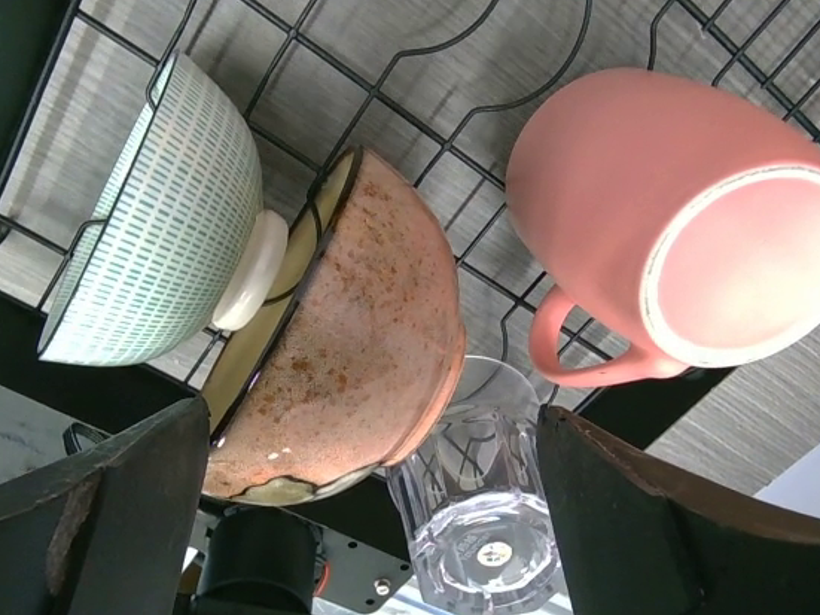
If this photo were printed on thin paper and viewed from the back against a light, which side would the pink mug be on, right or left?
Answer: left
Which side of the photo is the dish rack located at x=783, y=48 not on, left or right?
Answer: left
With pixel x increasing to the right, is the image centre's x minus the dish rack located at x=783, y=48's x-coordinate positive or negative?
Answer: negative
